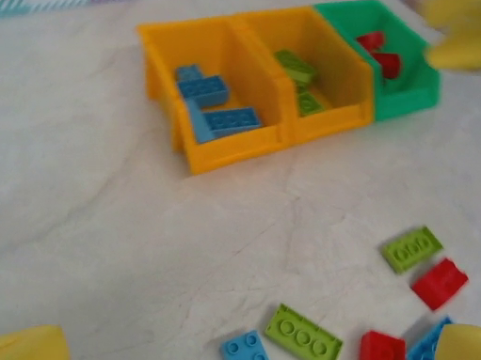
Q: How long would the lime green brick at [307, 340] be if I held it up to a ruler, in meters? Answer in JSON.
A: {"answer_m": 0.063}
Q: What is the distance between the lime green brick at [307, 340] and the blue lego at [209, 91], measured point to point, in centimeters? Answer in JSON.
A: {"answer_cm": 30.4}
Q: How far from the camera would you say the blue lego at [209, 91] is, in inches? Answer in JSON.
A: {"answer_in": 17.7}
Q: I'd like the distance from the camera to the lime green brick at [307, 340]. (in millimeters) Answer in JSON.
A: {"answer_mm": 317}
